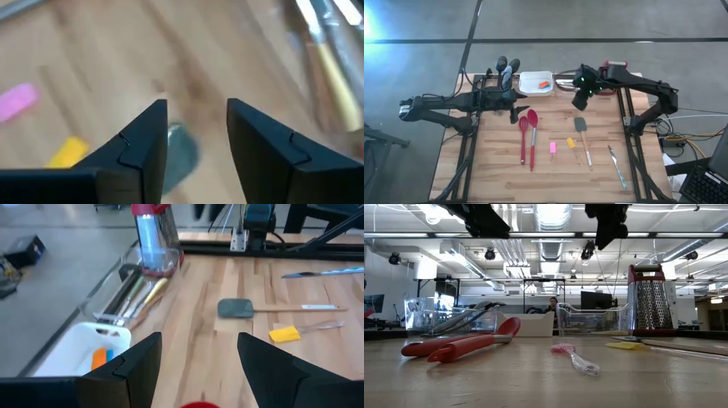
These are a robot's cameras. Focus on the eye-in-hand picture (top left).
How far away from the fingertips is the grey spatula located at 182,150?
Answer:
23.9 centimetres
